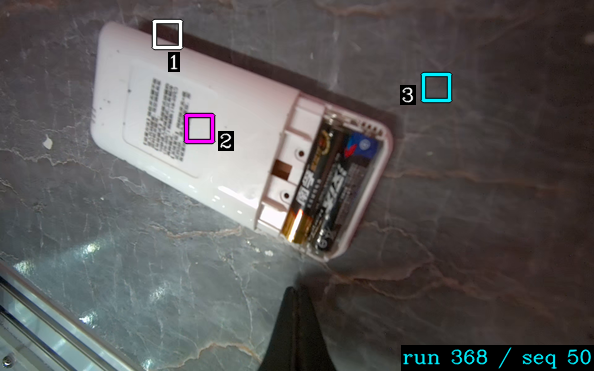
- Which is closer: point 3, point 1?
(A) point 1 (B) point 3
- B
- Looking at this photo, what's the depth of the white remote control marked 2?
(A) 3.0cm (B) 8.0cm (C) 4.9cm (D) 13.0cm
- B
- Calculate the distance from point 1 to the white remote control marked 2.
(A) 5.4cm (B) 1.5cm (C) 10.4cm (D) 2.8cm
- A
